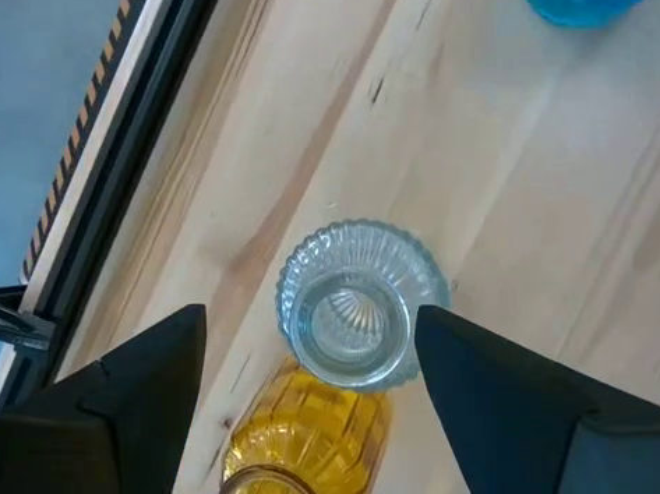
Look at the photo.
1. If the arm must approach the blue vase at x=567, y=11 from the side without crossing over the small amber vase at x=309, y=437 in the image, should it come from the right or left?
Right.
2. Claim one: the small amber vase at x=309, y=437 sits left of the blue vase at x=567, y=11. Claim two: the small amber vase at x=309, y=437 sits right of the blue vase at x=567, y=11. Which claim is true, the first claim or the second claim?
The first claim.
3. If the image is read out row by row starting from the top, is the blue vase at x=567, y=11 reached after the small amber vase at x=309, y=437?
No.
